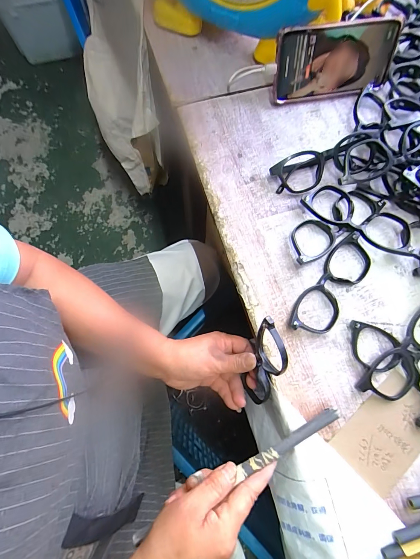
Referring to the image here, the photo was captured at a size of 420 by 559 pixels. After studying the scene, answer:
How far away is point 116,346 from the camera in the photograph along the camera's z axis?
1.025 feet

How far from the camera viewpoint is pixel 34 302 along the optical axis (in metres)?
0.225

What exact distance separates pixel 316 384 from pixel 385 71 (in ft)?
1.421

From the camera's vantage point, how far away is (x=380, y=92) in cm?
41.6

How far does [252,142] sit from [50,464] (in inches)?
15.55

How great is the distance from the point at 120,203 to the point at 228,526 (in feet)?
3.644

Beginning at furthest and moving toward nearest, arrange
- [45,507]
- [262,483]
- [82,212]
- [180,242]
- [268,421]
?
[82,212], [180,242], [268,421], [262,483], [45,507]

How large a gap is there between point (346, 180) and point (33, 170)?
4.043 ft

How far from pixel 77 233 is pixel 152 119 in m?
0.768

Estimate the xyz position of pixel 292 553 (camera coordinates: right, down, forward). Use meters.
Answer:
(0.086, 0.288, 0.297)

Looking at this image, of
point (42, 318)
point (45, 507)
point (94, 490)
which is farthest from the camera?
point (94, 490)

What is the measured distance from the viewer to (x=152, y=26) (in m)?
0.419

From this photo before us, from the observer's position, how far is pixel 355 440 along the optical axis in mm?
297

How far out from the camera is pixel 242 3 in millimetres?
354

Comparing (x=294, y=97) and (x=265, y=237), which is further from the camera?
(x=294, y=97)

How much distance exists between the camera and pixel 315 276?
340mm

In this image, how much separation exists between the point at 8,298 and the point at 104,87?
90.2 centimetres

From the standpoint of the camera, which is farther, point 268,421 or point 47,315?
point 268,421

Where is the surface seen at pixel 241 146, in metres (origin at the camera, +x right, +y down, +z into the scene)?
(0.041, -0.177, 0.375)

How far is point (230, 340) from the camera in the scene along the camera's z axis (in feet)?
1.144

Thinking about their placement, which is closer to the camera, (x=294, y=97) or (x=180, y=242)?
(x=294, y=97)

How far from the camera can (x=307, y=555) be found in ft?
0.938

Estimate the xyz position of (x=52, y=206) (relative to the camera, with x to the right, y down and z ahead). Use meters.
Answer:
(-0.629, -0.291, 1.128)
